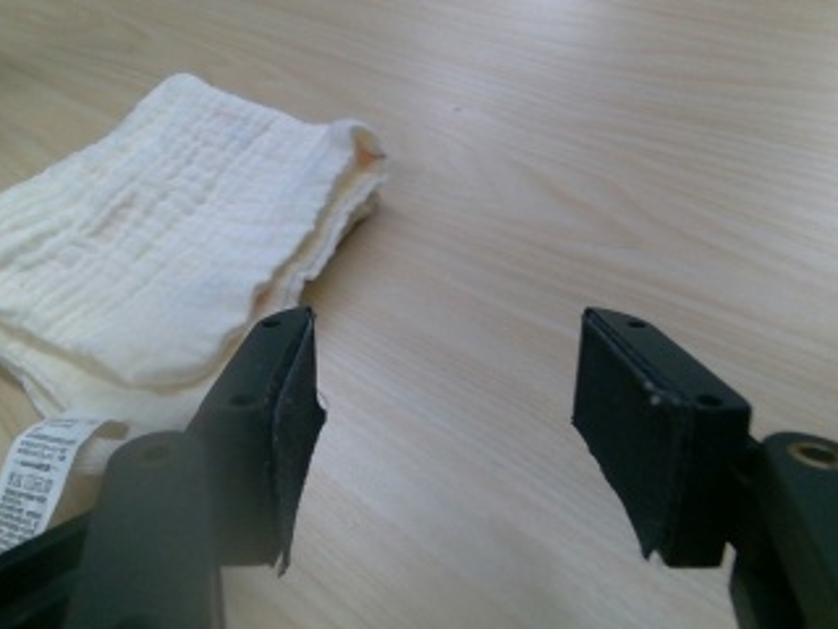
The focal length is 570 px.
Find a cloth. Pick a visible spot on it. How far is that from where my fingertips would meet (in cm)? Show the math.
Where the fingertips would meet: pixel (442, 347), depth ≈ 11.2 cm
Cloth: pixel (111, 271), depth ≈ 20.8 cm
Ahead = object depth − fingertip depth = 20.8 − 11.2 = 9.6 cm
Right of the fingertips ≈ -11.4 cm
Down from the fingertips ≈ -2.2 cm
Total distance = √(ahead² + right² + down²) = √(9.6² + (-11.4)² + (-2.2)²) = 15.1 cm
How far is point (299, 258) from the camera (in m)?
0.209
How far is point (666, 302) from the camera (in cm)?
18.8
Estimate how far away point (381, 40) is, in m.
0.319
